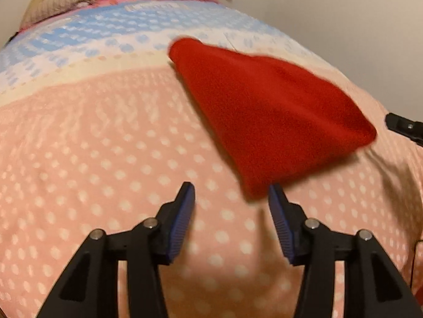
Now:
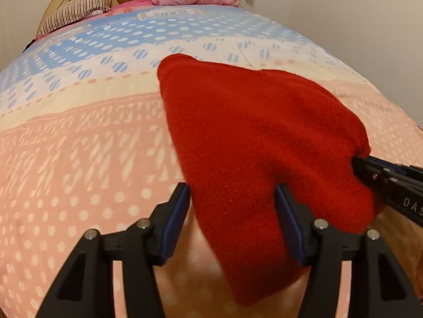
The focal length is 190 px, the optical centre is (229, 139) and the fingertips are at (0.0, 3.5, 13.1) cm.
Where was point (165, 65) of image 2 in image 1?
[177, 43]
